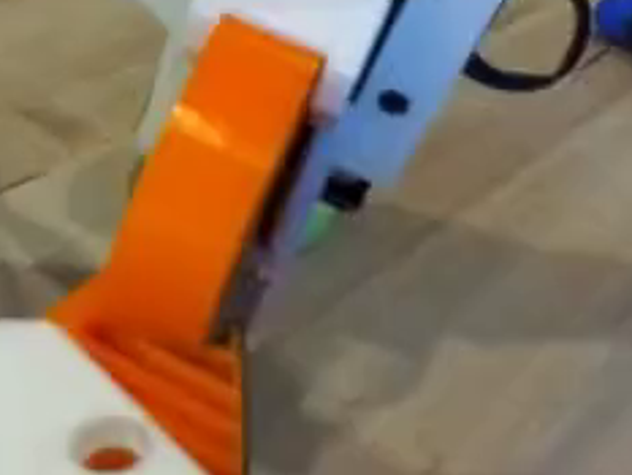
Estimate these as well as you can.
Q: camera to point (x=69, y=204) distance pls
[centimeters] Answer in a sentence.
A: Along the camera's viewing axis, point (x=69, y=204) is 42.2 centimeters out.
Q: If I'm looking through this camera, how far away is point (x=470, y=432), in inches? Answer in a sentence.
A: Relative to the camera, point (x=470, y=432) sits at a depth of 15.1 inches.
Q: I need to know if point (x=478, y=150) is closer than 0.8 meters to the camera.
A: Yes.
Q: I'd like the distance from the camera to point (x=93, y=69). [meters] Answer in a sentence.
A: From the lens, point (x=93, y=69) is about 0.506 meters away.
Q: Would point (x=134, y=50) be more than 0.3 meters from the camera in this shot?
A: Yes.
